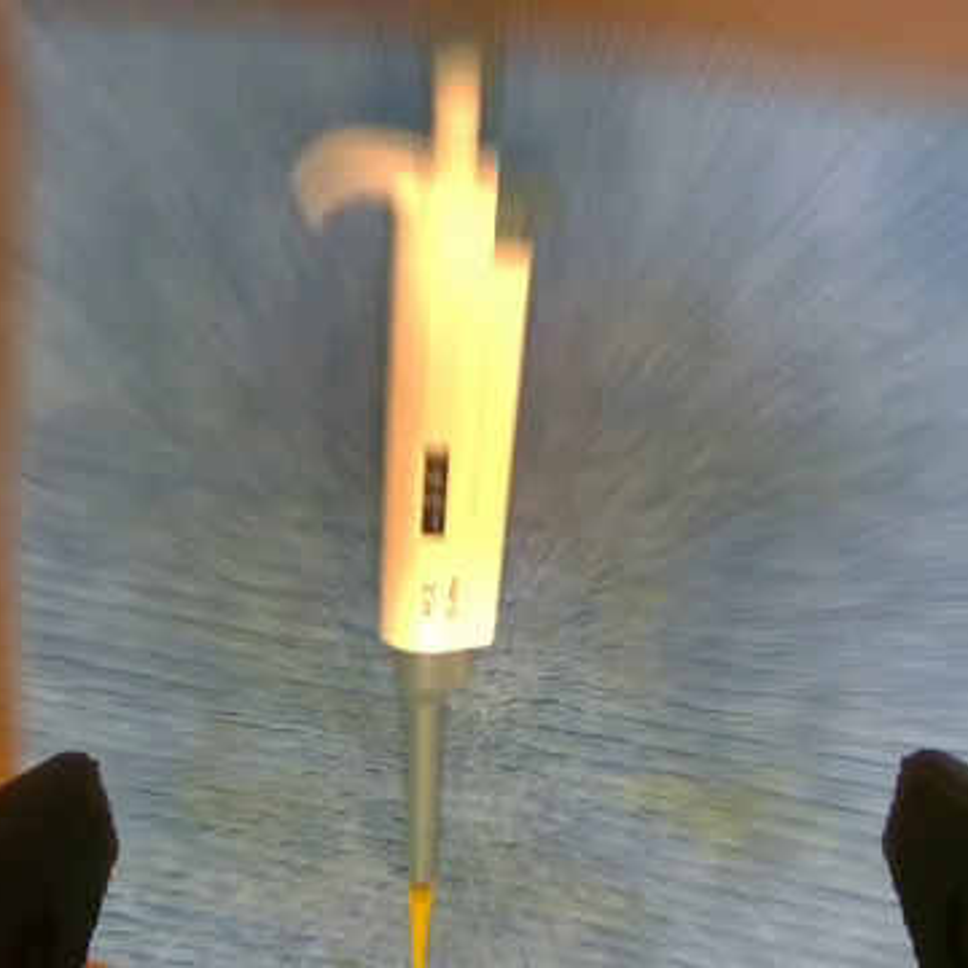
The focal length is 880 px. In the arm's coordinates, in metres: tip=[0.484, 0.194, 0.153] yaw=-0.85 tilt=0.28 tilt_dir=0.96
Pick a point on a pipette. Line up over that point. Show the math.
Pipette: pixel (453, 404)
Spot straight below the gripper: (549, 505)
Error right in the image ≈ -0.025 m
Error up in the image ≈ 0.030 m
Image right, in the arm's axes = (cos(yaw), sin(yaw)) = (cos(-0.85), sin(-0.85)) = (0.660, -0.751)
Image up, in the arm's axes = (-sin(yaw), cos(yaw)) = (0.751, 0.660)
Move = error right · image right + error up · image up = -0.025 · (0.660, -0.751) + 0.030 · (0.751, 0.660) = (0.006, 0.039) m
Target = tip + move = (0.484, 0.194) + (0.006, 0.039) = (0.490, 0.233) m
Length of the move = √(0.006² + 0.039²) = 0.039 m
Lined up to begin with (within 0.02 m)? 0.039 ≥ 0.02, so no
